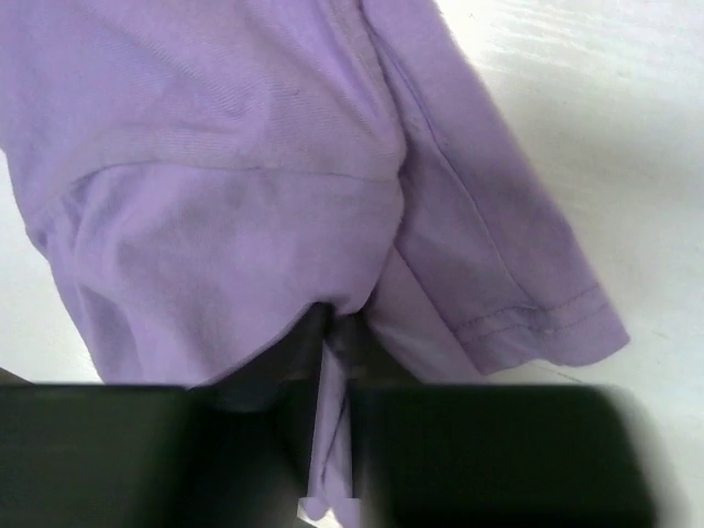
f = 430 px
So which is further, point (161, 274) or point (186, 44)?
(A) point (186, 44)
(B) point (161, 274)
(B) point (161, 274)
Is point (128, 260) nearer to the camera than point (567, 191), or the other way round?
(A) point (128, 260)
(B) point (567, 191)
(B) point (567, 191)
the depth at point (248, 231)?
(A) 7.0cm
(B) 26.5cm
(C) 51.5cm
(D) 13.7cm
(D) 13.7cm
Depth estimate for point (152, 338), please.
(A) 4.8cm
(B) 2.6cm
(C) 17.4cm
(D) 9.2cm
(C) 17.4cm
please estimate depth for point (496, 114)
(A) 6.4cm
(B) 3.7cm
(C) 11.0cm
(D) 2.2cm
(C) 11.0cm
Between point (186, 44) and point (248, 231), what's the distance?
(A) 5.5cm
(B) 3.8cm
(A) 5.5cm
